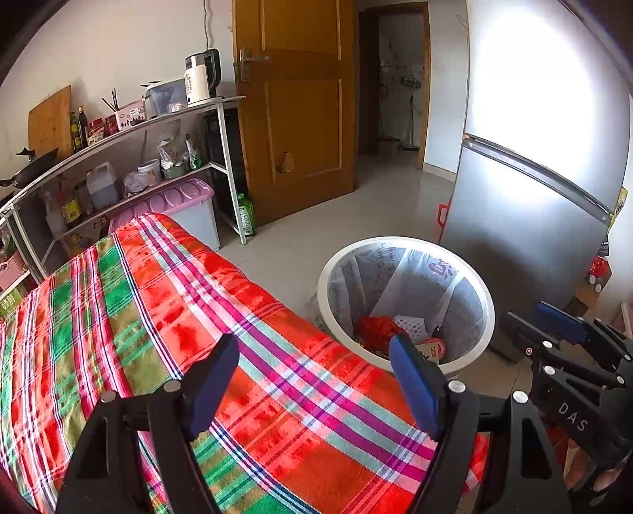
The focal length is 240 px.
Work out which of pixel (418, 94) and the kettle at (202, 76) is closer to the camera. The kettle at (202, 76) is closer.
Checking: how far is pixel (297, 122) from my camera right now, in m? About 1.115m.
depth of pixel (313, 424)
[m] 0.137m from the camera.
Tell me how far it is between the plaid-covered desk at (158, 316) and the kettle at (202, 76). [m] About 0.916m apart.
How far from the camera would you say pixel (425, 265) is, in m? It's 0.372m away.
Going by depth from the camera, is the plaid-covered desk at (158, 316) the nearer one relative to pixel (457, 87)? yep
